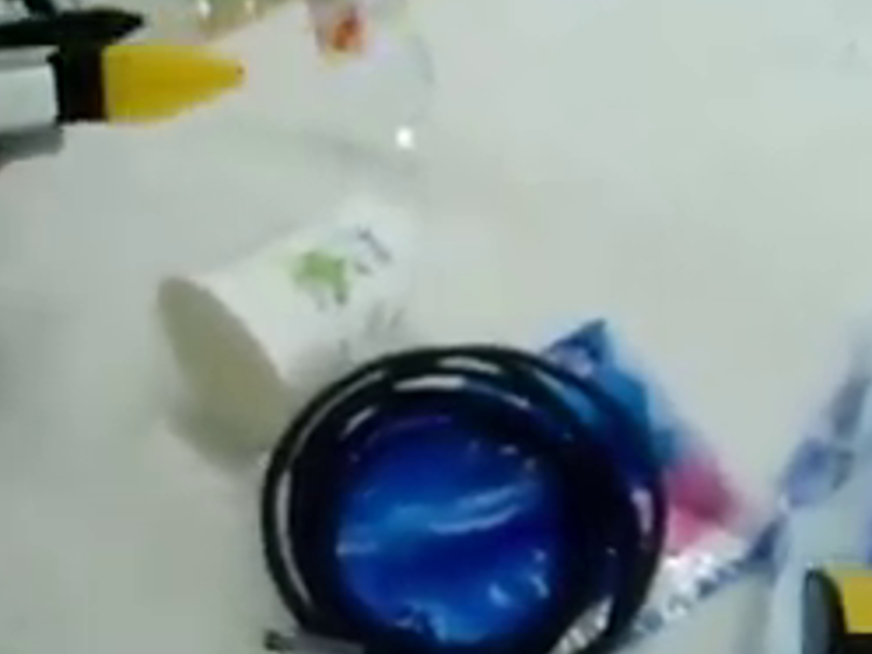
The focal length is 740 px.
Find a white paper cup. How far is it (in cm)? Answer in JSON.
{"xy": [264, 330], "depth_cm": 24.1}
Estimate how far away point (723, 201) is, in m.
0.317
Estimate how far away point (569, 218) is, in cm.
33.3
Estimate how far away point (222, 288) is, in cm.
24.6
